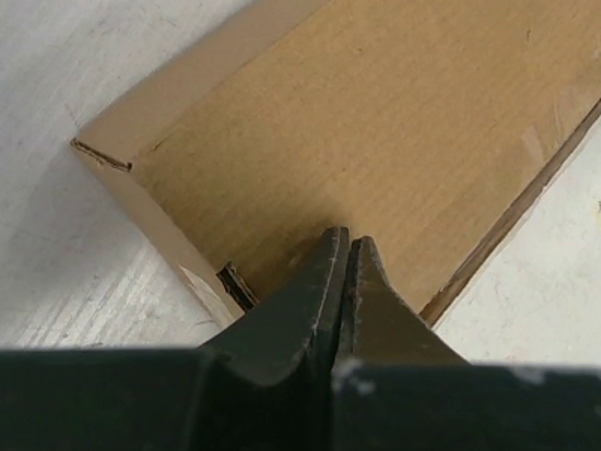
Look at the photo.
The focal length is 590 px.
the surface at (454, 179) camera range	6.5 in.
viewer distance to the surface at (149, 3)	6.4 in.
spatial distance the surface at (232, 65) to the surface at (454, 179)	2.8 in.
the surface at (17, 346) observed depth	6.6 in.
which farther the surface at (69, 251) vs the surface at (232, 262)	The surface at (69, 251).
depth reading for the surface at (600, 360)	13.9 in.
